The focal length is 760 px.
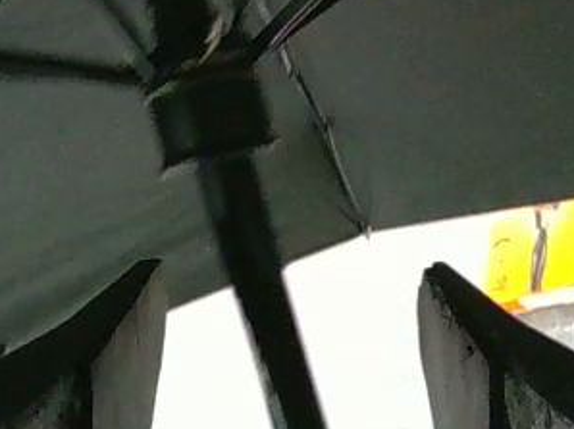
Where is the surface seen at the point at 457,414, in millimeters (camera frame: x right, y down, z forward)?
(26, 31, 116)

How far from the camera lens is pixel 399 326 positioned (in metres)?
0.76

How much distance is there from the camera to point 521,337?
0.10m

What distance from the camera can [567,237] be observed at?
0.61 metres

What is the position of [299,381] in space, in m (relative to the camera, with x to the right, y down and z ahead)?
(0.002, 0.031, 0.140)

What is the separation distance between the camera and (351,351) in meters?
0.80

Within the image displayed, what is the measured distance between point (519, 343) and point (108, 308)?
6.3 centimetres

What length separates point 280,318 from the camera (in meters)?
0.14

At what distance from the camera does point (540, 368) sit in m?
0.09

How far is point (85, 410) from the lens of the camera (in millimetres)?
95

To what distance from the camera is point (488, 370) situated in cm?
9.8

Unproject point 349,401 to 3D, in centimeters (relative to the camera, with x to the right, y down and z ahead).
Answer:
(6.4, 18.9, 76.9)

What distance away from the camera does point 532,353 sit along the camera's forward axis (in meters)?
0.10
